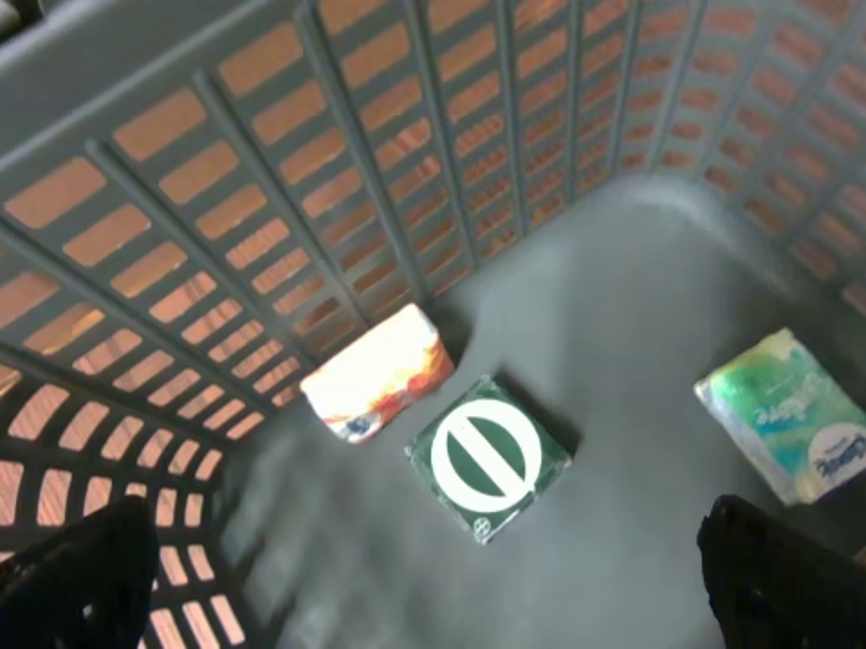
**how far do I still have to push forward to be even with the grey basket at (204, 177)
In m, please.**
Roughly 0.127 metres.

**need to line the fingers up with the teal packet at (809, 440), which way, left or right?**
Right.

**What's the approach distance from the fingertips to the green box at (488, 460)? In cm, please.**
Roughly 16.8 centimetres.

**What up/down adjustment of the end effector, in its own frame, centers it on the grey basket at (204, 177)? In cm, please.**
Up 3.0 centimetres.

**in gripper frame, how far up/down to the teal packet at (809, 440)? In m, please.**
Down 0.097 metres.

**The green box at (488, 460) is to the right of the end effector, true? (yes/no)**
Yes.

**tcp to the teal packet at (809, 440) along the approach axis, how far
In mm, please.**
Roughly 151 millimetres.

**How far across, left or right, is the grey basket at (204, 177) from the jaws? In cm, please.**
Left 7.3 centimetres.

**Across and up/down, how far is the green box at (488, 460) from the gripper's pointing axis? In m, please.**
Right 0.034 metres; down 0.122 metres.

